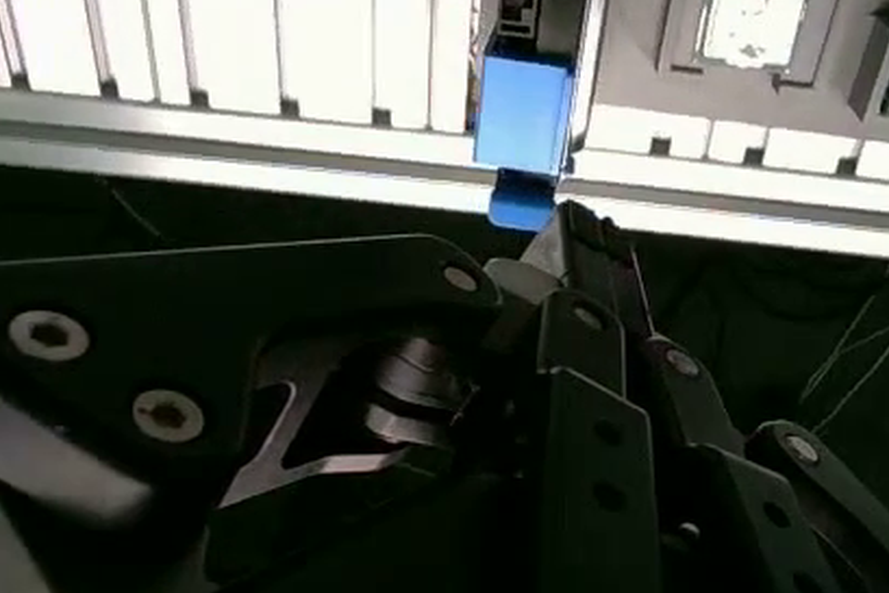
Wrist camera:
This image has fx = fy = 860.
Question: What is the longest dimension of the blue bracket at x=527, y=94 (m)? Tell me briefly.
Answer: Lengthwise, the blue bracket at x=527, y=94 comes in at around 0.038 metres.

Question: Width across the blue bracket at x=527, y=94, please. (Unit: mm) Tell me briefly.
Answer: The width of the blue bracket at x=527, y=94 is 21 millimetres.

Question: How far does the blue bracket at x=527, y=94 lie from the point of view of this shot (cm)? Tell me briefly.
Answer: The distance between the lens and the blue bracket at x=527, y=94 is 19.3 centimetres.

